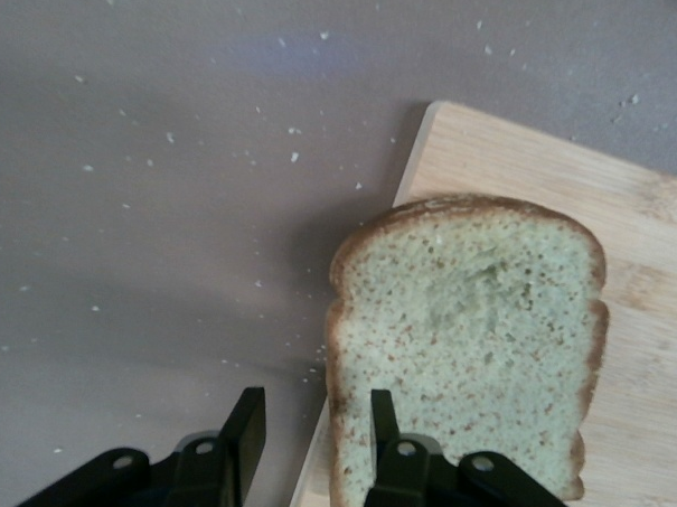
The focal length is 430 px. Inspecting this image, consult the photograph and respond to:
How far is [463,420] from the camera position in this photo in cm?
17.4

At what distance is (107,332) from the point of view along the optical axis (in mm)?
193

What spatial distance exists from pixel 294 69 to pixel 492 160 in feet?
0.264

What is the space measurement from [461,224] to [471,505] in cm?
8.5

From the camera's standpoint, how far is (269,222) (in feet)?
0.587

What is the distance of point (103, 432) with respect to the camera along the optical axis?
210 millimetres

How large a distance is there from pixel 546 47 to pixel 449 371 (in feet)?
0.420

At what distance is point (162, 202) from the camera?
175 mm

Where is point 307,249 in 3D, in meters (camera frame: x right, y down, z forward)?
(-0.013, -0.002, 0.183)

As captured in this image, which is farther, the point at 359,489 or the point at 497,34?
the point at 359,489

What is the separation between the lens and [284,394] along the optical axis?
0.206 metres

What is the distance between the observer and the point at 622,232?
0.555 feet

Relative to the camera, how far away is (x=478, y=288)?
15.6cm

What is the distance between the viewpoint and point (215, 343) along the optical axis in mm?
196

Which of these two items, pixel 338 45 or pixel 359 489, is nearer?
pixel 338 45

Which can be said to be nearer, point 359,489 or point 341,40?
point 341,40

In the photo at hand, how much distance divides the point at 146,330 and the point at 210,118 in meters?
0.097

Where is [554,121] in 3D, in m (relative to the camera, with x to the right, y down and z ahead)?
(0.086, -0.052, 0.169)

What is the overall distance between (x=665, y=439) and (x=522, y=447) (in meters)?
0.085

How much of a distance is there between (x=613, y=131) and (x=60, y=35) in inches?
8.31

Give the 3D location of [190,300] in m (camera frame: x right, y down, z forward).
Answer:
(-0.064, 0.020, 0.189)
